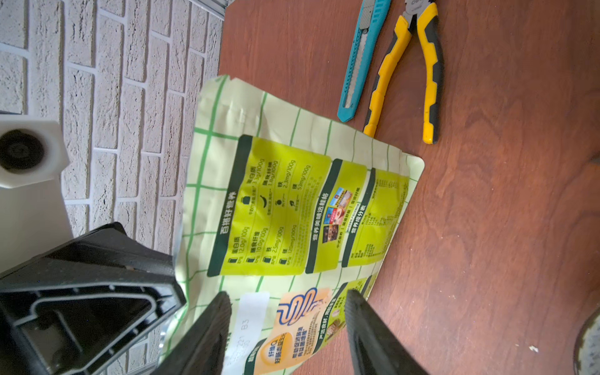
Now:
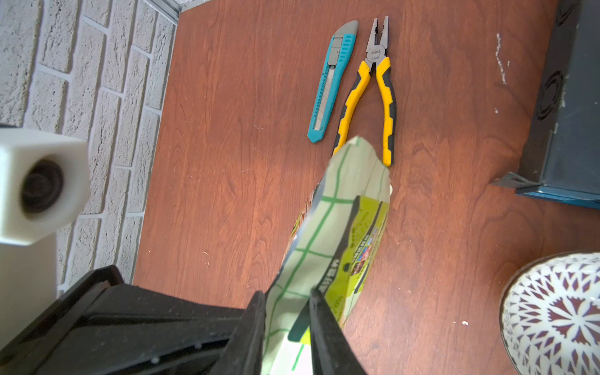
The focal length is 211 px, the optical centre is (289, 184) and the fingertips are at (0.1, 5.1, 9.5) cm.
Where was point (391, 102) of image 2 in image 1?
[435, 62]
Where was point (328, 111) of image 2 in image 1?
[360, 85]
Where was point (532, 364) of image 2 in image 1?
out of view
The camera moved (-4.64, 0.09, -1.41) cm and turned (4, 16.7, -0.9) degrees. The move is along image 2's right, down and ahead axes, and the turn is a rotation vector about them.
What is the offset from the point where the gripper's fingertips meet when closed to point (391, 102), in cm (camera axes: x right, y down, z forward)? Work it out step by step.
Same point in image 1: (435, 62)
Lens distortion: small
With the camera's turn undone = (435, 62) rotated by (-4, -16.7, 0.9) degrees = (356, 97)
Parallax in x = 356 - 391 = -35 px
Pixels from centre = 356 - 289 = 67 px
Depth = (focal length * move right - pixels from centre * move ahead) / parallax = (211 * (-4.64) - 67 * (-1.41)) / (-35) = (-979.04 - (-94.47)) / (-35) = -884.57 / (-35) = 25.3 cm
Right of the camera ~ 12.3 cm
Down from the camera ~ -9.2 cm
From the fingertips = (right, down, depth) - fingertips = (12.3, -9.2, 25.3) - (0.1, 5.1, 9.5) = (12.2, -14.3, 15.8) cm
If I closed now, would that point be between the fingertips? no
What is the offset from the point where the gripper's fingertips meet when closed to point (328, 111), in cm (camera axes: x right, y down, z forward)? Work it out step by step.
Same point in image 1: (360, 85)
Lens distortion: small
With the camera's turn undone = (360, 85) rotated by (-4, -16.7, 0.9) degrees = (296, 108)
Parallax in x = 296 - 328 = -32 px
Pixels from centre = 296 - 289 = 7 px
Depth = (focal length * move right - pixels from centre * move ahead) / parallax = (211 * (-4.64) - 7 * (-1.41)) / (-32) = (-979.04 - (-9.87)) / (-32) = -969.17 / (-32) = 30.3 cm
Right of the camera ~ 5.7 cm
Down from the camera ~ -9.7 cm
From the fingertips = (right, down, depth) - fingertips = (5.7, -9.7, 30.3) - (0.1, 5.1, 9.5) = (5.6, -14.8, 20.8) cm
If I closed now, would that point be between the fingertips? no
